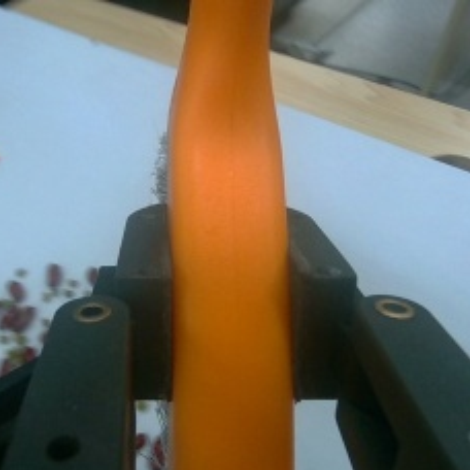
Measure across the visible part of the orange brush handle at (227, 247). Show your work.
Actual size ≈ 2.2 cm
Opposite edges: (172, 247), (285, 247)
Size in the image = 285 - 172 = 113 px
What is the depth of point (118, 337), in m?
0.068
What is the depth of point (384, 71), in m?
1.602
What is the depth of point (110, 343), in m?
0.066
